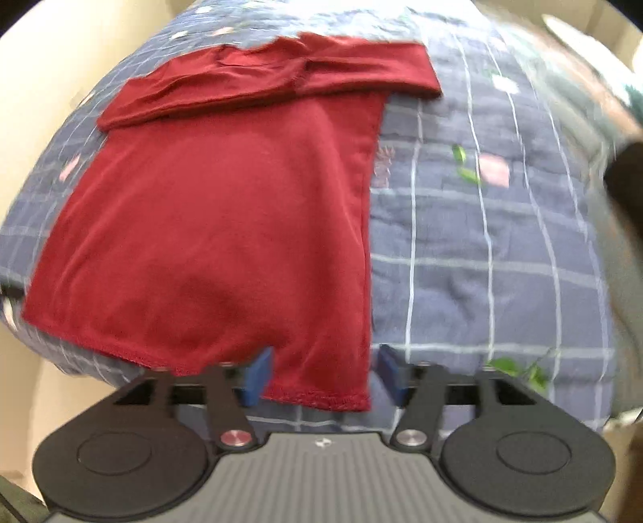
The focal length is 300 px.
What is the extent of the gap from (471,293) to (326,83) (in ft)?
0.902

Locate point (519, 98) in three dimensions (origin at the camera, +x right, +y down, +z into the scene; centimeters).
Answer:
(30.9, -29.0, 33.6)

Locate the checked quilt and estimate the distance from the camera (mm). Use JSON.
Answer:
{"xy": [502, 250], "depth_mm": 229}

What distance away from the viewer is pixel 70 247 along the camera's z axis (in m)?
0.231

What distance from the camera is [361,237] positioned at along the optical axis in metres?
0.227

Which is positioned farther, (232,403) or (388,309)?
(388,309)

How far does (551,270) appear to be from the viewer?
216 mm

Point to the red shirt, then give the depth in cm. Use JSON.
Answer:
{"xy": [225, 225], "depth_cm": 22.4}

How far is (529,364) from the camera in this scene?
189 millimetres

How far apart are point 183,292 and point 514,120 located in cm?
44.6

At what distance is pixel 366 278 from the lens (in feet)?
0.692

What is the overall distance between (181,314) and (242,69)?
1.187 ft

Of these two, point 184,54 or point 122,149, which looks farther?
point 184,54

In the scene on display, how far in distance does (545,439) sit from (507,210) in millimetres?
261

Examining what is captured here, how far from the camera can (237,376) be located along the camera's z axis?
0.296 ft

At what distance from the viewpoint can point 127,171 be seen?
27.8 centimetres

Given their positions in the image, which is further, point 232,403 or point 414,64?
point 414,64

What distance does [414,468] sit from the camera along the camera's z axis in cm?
4.7

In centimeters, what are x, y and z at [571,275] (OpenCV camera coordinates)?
(23.3, -0.4, 21.2)
